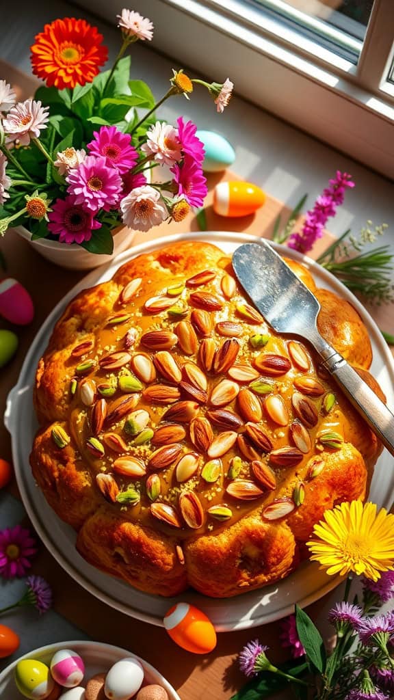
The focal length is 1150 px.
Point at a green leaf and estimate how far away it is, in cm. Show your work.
Position in the image: (310, 640)
Edges: (297, 605), (323, 672)
Size in pixels = sqrt((323 - 297)**2 + (672 - 605)**2) = 72 px
Actual size ~ 6.2 cm
Depth = focal length * actual size / size in pixels = 1150 * 6.2 / 72 = 99.0 cm
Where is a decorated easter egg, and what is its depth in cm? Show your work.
Position in the image: (190, 629)
Edges: (169, 609), (212, 649)
Size in pixels = sqrt((212 - 169)**2 + (649 - 609)**2) = 59 px
Actual size ~ 4.9 cm
Depth = focal length * actual size / size in pixels = 1150 * 4.9 / 59 = 95.5 cm
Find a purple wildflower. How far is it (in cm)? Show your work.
Position in the image: (320, 212)
Edges: (296, 250), (347, 173)
Size in pixels = sqrt((347 - 296)**2 + (250 - 173)**2) = 92 px
Actual size ~ 8.9 cm
Depth = focal length * actual size / size in pixels = 1150 * 8.9 / 92 = 111.2 cm
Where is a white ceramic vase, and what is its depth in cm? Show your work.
Position in the image: (77, 251)
Edges: (14, 230), (129, 247)
Size in pixels = sqrt((129 - 14)**2 + (247 - 230)**2) = 116 px
Actual size ~ 10.7 cm
Depth = focal length * actual size / size in pixels = 1150 * 10.7 / 116 = 106.1 cm
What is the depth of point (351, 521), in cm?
91.8
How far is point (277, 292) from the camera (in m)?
0.995
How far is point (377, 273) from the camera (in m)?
1.127
